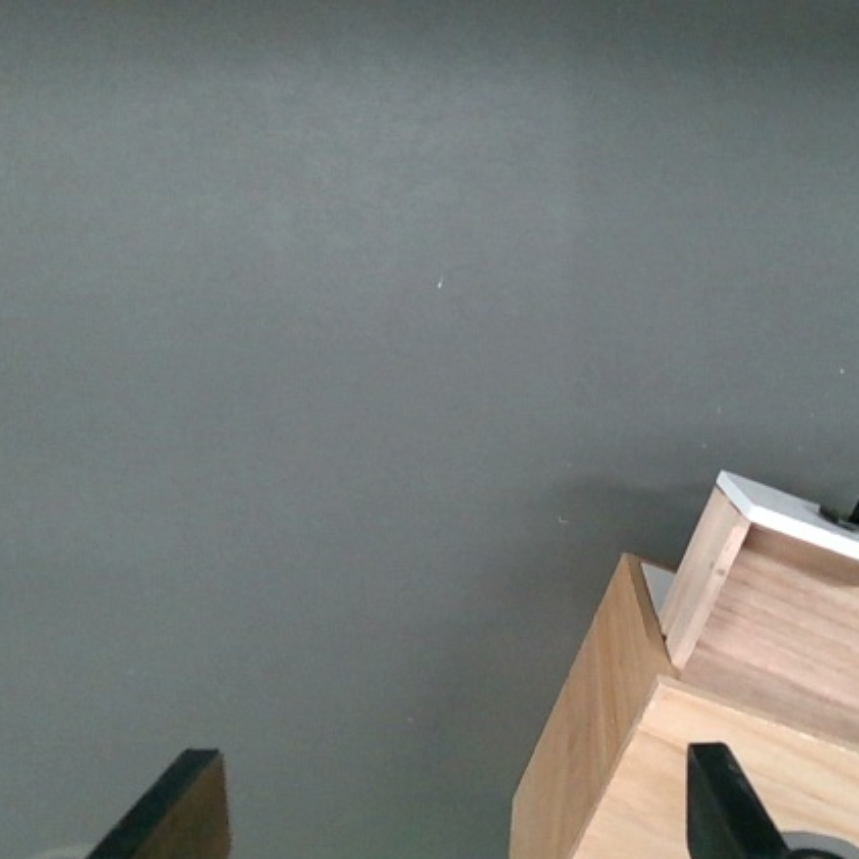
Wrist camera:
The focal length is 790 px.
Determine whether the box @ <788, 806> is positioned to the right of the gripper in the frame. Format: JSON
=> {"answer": true}
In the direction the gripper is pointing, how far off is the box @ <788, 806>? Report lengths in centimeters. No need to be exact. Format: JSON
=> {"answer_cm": 28}
